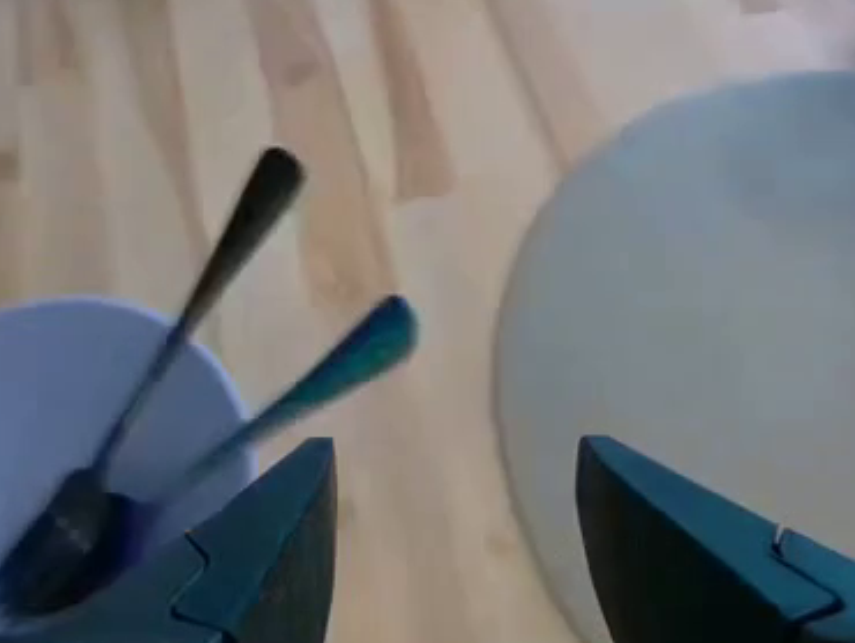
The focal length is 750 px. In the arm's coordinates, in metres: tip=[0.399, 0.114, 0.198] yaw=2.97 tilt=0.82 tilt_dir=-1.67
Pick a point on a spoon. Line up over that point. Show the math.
Spoon: pixel (75, 560)
Spot straight below the gripper: (469, 630)
Gap right in the image ~ -0.146 m
Gap up in the image ~ 0.021 m
Image right, in the arm's axes = (cos(yaw), sin(yaw)) = (cos(2.97), sin(2.97)) = (-0.985, 0.171)
Image up, in the arm's axes = (-sin(yaw), cos(yaw)) = (-0.171, -0.985)
Move = gap right * image right + gap up * image up = -0.146 * (-0.985, 0.171) + 0.021 * (-0.171, -0.985) = (0.140, -0.046) m
Target = tip + move = (0.399, 0.114) + (0.140, -0.046) = (0.539, 0.068) m
Length of the move = sqrt(0.140**2 + (-0.046)**2) = 0.147 m
Lined up already (within 0.02 m)? 0.147 >= 0.02, so no
